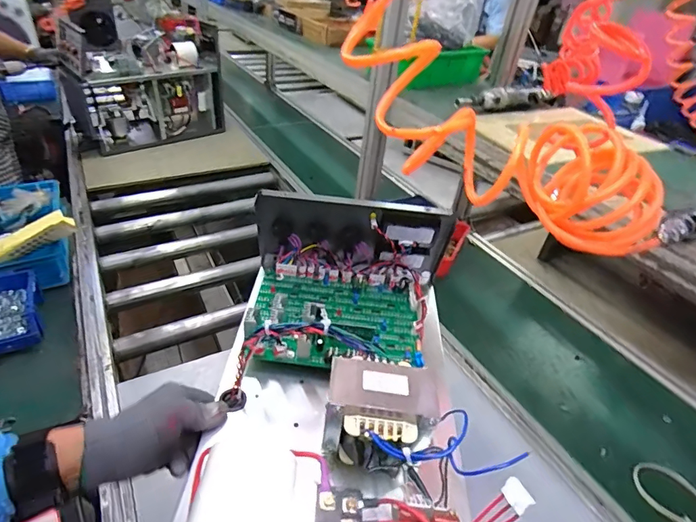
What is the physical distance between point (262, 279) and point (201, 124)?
117.3 cm

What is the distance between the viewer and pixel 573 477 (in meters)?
0.699

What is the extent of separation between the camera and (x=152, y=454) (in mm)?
375

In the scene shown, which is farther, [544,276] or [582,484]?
[544,276]

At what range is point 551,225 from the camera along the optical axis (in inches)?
18.02

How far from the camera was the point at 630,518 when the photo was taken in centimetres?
67.0

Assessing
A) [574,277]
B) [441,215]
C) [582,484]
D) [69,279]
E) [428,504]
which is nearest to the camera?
[428,504]

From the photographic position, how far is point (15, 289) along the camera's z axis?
77.5 centimetres

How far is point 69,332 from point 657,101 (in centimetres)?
244.7

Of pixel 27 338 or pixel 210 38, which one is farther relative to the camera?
pixel 210 38

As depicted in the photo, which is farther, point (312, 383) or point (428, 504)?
point (312, 383)

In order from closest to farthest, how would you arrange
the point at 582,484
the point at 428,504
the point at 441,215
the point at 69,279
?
the point at 428,504, the point at 441,215, the point at 582,484, the point at 69,279

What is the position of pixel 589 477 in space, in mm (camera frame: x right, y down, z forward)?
(384, 348, 714)

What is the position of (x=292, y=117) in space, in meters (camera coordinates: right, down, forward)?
(-0.279, -0.704, 2.079)

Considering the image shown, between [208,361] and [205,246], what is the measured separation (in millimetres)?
414

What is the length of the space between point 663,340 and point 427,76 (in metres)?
0.784

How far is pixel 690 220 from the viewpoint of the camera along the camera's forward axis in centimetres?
49.6

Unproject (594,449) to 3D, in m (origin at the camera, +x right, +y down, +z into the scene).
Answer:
(0.411, 0.318, 0.748)

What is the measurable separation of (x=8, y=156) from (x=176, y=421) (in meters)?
1.503

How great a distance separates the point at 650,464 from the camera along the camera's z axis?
72.1cm

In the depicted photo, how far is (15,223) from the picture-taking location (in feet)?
2.917

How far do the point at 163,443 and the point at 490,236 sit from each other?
1.120m

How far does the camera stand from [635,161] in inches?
16.36
